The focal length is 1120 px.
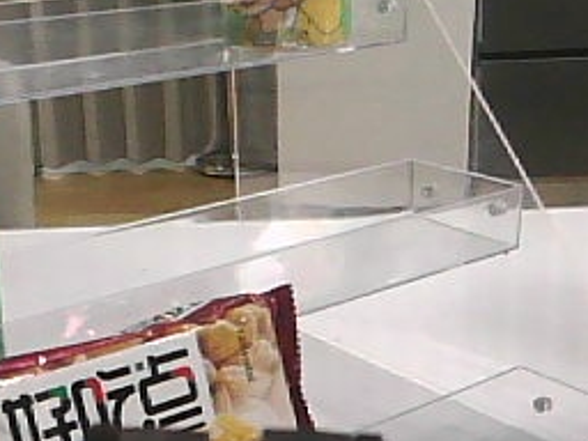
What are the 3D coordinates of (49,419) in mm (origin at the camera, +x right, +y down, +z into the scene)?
(-77, 63, 351)

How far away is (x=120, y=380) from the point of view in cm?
36.7

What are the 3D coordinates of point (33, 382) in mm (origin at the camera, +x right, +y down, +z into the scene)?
(-82, 51, 350)

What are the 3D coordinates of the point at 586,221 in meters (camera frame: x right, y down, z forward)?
(0.233, 0.001, 0.916)

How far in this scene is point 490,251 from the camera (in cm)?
54.1

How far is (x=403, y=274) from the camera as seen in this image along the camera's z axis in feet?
1.661

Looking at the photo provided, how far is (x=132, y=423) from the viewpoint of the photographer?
0.368 meters

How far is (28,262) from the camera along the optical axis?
2.786 ft

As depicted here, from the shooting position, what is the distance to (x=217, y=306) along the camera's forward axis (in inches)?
15.80

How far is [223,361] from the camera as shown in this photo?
393 millimetres

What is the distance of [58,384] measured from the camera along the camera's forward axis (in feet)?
1.164

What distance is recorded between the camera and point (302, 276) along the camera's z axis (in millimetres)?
472
